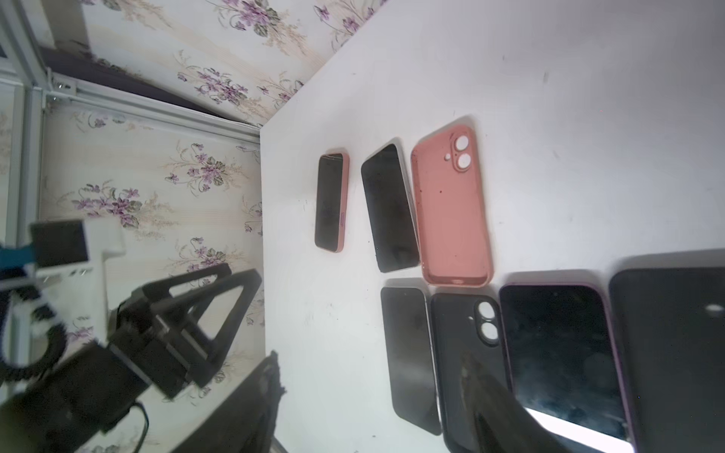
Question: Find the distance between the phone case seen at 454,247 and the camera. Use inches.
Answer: 10.5

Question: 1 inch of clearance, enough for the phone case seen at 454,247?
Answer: no

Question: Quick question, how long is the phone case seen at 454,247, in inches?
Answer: 6.1

